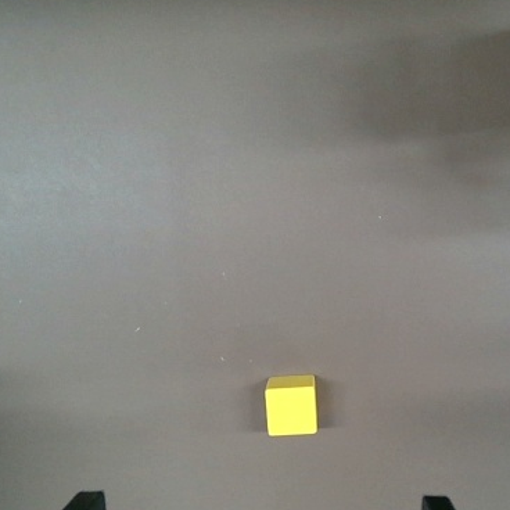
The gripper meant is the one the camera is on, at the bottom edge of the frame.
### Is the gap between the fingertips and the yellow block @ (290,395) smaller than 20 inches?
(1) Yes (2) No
1

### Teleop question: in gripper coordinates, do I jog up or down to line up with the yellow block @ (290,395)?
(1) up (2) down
2

